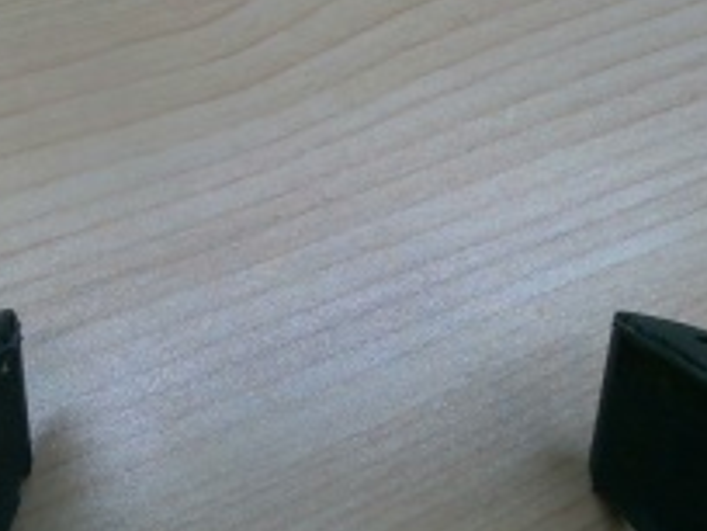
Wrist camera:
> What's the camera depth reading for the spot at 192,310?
approximately 4.4 inches
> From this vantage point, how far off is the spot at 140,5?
approximately 5.7 inches
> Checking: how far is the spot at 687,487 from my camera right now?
approximately 3.1 inches
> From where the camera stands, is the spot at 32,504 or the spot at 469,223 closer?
the spot at 32,504
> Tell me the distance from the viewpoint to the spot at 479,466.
approximately 4.1 inches
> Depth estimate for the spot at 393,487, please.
approximately 4.0 inches
